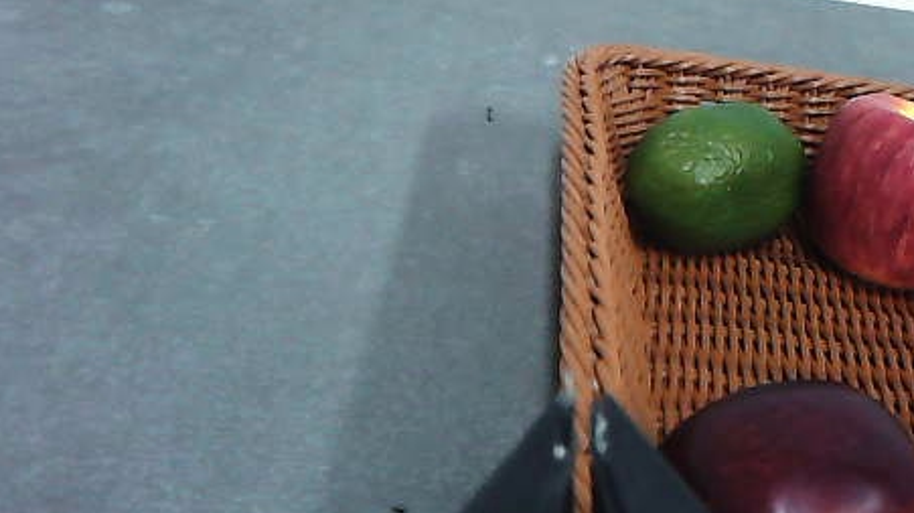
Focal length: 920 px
Suppose the frame were flipped horizontally; would the red-yellow apple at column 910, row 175 then be leftward of the green fruit at column 716, row 171?
yes
If the green fruit at column 716, row 171 is tapped gently on its right side as the camera sees it, so it shifts a bit, are the red-yellow apple and the green fruit at column 716, row 171 closer together or further apart afterwards?
further apart
